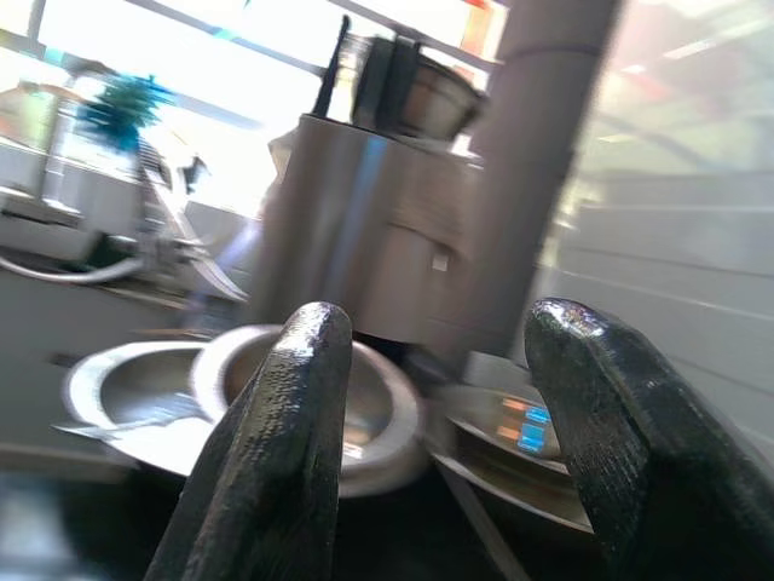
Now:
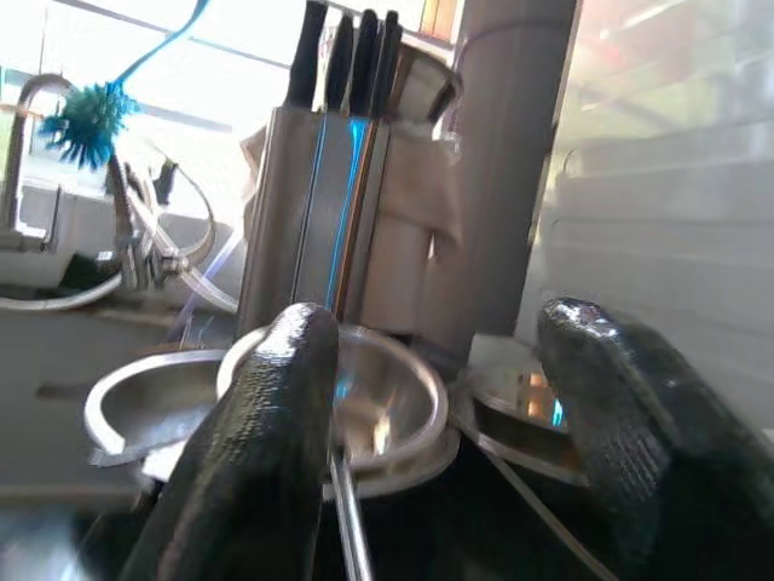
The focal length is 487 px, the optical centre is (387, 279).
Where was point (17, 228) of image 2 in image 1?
[48, 202]
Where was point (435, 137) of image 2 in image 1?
[456, 154]
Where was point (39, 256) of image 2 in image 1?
[66, 230]
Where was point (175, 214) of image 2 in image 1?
[201, 204]
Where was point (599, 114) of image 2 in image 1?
[623, 147]
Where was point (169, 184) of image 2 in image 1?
[195, 175]
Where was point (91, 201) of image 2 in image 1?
[121, 185]
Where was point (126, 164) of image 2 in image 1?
[155, 152]
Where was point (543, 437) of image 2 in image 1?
[508, 463]
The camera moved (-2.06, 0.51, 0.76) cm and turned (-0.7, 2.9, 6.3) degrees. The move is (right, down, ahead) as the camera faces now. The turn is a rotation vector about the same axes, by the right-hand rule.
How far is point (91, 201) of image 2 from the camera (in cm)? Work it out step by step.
In image 1: (121, 185)
Lens distortion: small
Without the rotation = (121, 185) rotated by (0.7, -2.9, -6.3) degrees = (78, 208)
Disparity in x = 78 - 91 = -13 px
Pixels from centre = 78 - 387 = -309 px
Depth = (focal length * move right - pixels from centre * move ahead) / disparity = (487 * (-2.06) - (-309) * 0.76) / (-13) = (-1003.22 - (-234.84)) / (-13) = -768.38 / (-13) = 59.1 cm
